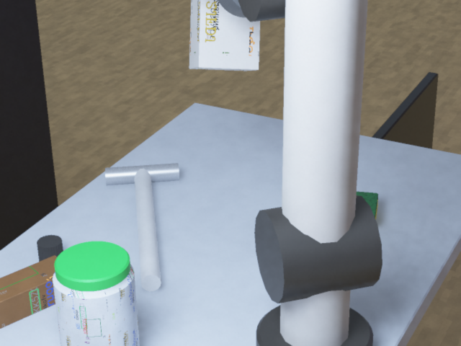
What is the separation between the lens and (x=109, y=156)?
3395 mm

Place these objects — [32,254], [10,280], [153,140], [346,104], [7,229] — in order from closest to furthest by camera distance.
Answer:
[346,104] < [10,280] < [32,254] < [153,140] < [7,229]

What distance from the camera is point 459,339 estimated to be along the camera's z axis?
2482mm

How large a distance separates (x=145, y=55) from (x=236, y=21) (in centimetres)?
299.8

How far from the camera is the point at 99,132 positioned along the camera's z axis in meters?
3.567

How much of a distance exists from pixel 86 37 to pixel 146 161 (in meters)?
2.934

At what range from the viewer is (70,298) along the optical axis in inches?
41.91

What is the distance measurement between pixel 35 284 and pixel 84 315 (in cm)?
17.5

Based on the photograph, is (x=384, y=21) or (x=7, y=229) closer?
(x=7, y=229)

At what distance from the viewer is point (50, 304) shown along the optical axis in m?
1.243

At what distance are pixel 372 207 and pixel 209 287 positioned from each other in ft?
0.894

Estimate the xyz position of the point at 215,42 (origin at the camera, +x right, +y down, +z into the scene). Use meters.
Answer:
(-0.019, -0.162, 1.260)

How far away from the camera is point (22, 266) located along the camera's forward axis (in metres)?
1.328

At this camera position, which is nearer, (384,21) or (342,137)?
(342,137)

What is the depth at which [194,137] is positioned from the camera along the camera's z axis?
1664 millimetres

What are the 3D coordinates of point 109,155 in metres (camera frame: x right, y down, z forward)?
(-0.409, -0.060, 3.405)

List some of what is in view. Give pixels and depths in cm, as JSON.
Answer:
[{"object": "hammer", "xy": [145, 212], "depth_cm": 139.7}]

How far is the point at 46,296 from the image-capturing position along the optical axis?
1235 mm
